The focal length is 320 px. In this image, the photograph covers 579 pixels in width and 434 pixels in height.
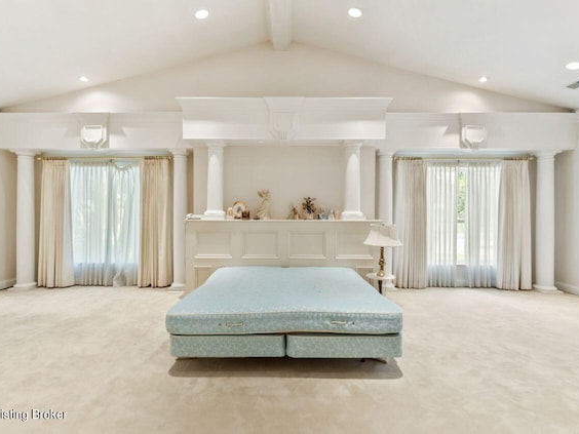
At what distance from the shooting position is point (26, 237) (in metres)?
4.71

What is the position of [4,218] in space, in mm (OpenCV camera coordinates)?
(-4265, 16, 4750)

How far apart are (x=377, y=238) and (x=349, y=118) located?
169 cm

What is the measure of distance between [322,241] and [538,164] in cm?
352

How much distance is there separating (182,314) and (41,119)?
13.6 ft

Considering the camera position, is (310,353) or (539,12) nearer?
(310,353)

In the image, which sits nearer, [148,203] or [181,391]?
[181,391]

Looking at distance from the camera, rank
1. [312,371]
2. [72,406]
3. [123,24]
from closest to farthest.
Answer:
[72,406] → [312,371] → [123,24]

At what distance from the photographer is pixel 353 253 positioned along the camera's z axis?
14.2ft

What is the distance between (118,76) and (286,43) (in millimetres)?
2473

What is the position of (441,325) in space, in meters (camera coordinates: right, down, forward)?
(1.57, 1.12, 3.39)

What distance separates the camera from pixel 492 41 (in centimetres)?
368

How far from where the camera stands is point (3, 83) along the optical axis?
405 cm

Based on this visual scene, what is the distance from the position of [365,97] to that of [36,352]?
14.6 ft

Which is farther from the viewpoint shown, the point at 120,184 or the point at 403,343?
the point at 120,184

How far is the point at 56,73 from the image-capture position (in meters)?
4.13

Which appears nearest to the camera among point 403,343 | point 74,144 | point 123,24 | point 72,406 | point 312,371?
point 72,406

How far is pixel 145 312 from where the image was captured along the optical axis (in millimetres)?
3729

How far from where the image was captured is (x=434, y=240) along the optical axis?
5.20 m

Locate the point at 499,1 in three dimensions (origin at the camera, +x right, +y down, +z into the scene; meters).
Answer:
(1.97, -2.02, 3.10)

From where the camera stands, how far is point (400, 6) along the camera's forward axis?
3.49 meters

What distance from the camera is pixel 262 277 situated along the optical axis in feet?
11.2

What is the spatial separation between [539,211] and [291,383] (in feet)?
15.6
